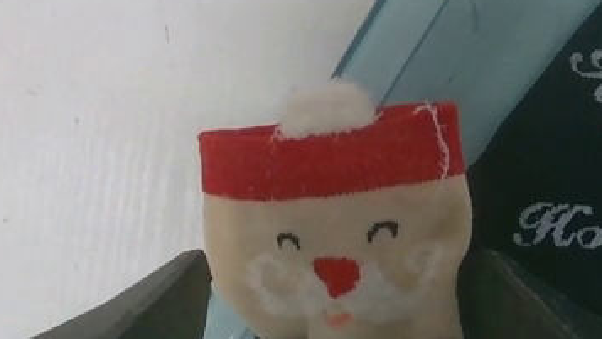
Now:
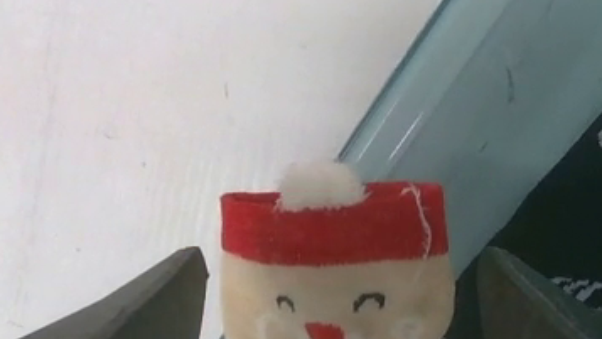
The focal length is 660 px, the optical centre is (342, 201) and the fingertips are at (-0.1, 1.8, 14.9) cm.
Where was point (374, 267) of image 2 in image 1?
[388, 193]
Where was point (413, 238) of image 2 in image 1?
[430, 159]
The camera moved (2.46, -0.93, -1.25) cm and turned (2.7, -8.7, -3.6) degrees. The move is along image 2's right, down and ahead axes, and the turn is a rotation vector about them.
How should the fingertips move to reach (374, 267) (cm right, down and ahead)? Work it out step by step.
Same point in image 1: (388, 193)
Lens distortion: small
Without the rotation = (388, 193) rotated by (-2.7, 8.7, 3.6) degrees = (490, 230)
Disparity in x = 490 - 374 = 116 px
Pixels from centre = 490 - 342 = 148 px
Depth = (focal length * move right - pixels from centre * move ahead) / disparity = (660 * 2.46 - 148 * (-1.25)) / 116 = (1623.6 - (-185)) / 116 = 1808.6 / 116 = 15.6 cm
Right of the camera = (x - centre x) * depth / focal length = (374 - 342) * 15.6 / 660 = 0.8 cm
Down from the camera = (y - centre y) * depth / focal length = (267 - 201) * 15.6 / 660 = 1.6 cm
Offset = (right, down, depth) - fingertips = (0.8, 1.6, 15.6) - (-0.1, 1.8, 14.9) = (0.9, -0.2, 0.7) cm
Would closing now pinch that exact spot? maybe
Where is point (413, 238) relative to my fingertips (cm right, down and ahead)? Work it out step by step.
Same point in image 1: (430, 159)
Lens distortion: small
Without the rotation = (430, 159) rotated by (-2.7, 8.7, 3.6) degrees = (536, 198)
Disparity in x = 536 - 413 = 123 px
Pixels from centre = 536 - 342 = 194 px
Depth = (focal length * move right - pixels from centre * move ahead) / disparity = (660 * 2.46 - 194 * (-1.25)) / 123 = (1623.6 - (-242.5)) / 123 = 1866.1 / 123 = 15.2 cm
Right of the camera = (x - centre x) * depth / focal length = (413 - 342) * 15.2 / 660 = 1.6 cm
Down from the camera = (y - centre y) * depth / focal length = (238 - 201) * 15.2 / 660 = 0.9 cm
Offset = (right, down, depth) - fingertips = (1.6, 0.9, 15.2) - (-0.1, 1.8, 14.9) = (1.7, -0.9, 0.3) cm
Would closing now pinch that exact spot? maybe
